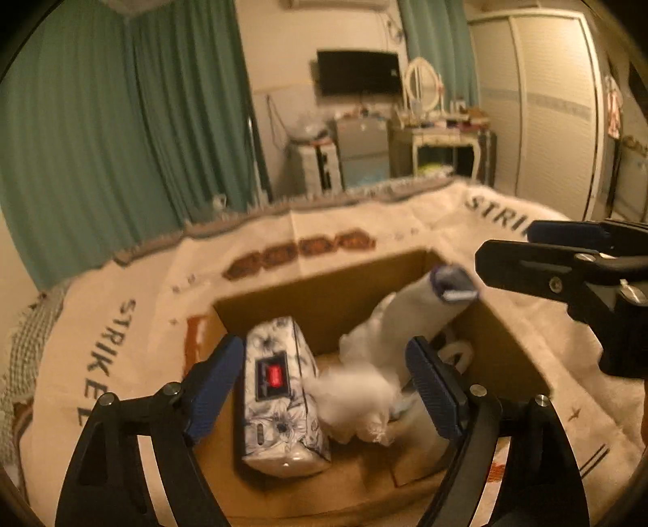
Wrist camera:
**Could you check which is nearer to the camera, the tissue pack at (279, 389) or the spot at (313, 369)?**
The closer one is the tissue pack at (279, 389).

**Could you check which is nearer to the camera, the white fluffy wad at (352, 395) or the spot at (249, 192)?**
The closer one is the white fluffy wad at (352, 395).

**Could you check which is nearer to the camera, the spot at (430, 112) or the spot at (216, 475)?**
The closer one is the spot at (216, 475).

**Could you check which is nearer to the camera, the spot at (157, 385) or the spot at (191, 154)?**
The closer one is the spot at (157, 385).

**The spot at (511, 333) is how far from the camera?**
I'd say 12.9 cm.

**Not the pixel distance, the real one: how far is the white fluffy wad at (352, 395) from the spot at (511, 333)?**
The distance is about 12.0 cm.

